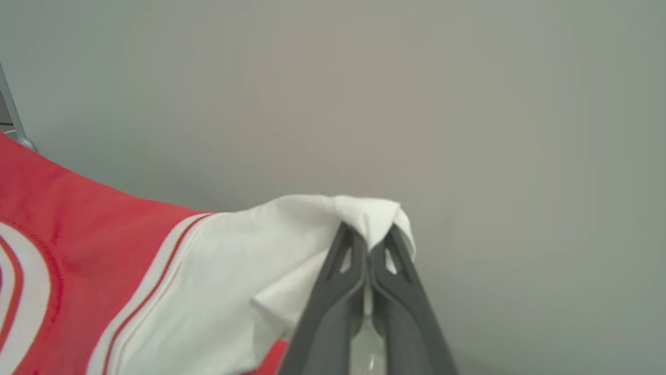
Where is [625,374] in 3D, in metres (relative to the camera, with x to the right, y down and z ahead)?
(0.361, 0.232, 0.434)

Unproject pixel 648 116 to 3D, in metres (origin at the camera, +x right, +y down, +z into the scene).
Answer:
(0.263, -0.059, 0.295)

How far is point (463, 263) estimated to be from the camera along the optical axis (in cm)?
44.4

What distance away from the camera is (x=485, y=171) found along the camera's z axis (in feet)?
1.233

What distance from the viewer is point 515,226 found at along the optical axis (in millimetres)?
393

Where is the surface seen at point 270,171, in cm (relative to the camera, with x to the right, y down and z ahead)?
(-8.1, -2.0, 49.6)

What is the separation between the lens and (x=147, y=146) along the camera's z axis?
57.5cm

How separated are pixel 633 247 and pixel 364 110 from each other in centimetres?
30.4

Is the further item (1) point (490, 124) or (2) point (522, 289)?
(2) point (522, 289)

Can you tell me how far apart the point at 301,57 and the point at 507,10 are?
201 mm

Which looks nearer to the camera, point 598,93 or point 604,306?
point 598,93

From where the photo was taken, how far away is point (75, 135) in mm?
643

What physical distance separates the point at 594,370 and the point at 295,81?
0.509 m

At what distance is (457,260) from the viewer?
1.464 feet

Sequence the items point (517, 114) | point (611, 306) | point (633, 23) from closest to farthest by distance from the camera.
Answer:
point (633, 23), point (517, 114), point (611, 306)

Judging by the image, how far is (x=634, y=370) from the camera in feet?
1.398

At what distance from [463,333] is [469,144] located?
279 millimetres

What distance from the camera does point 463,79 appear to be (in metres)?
0.341

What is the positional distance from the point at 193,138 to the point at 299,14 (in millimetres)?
240

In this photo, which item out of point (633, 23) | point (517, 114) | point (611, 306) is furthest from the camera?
point (611, 306)

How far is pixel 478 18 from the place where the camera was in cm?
31.2

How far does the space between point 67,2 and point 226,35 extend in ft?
0.832
